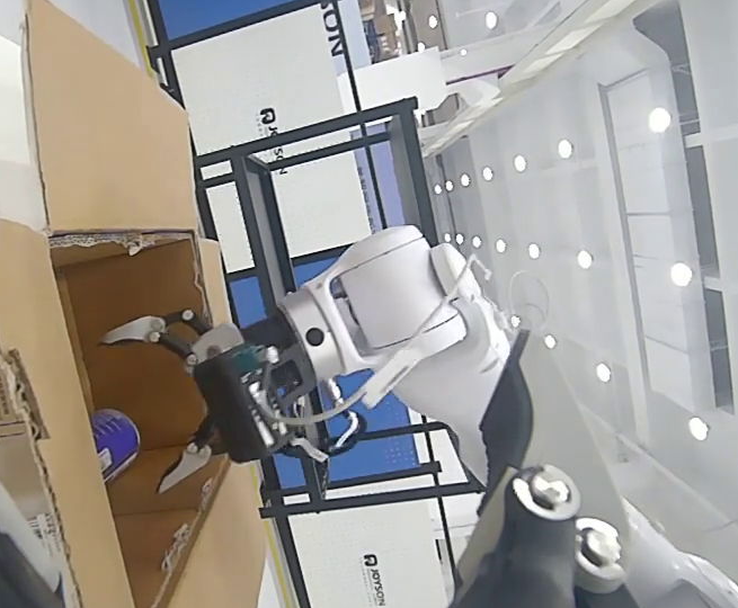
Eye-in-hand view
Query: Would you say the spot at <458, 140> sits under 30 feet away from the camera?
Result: Yes.
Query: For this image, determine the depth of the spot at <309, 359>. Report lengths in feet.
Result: 1.3 feet.
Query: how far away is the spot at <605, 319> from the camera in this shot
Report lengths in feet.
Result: 19.6 feet.
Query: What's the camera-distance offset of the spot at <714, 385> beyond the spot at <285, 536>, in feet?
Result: 6.6 feet.
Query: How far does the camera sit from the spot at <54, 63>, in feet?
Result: 0.8 feet.
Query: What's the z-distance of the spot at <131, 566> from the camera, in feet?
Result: 1.1 feet.
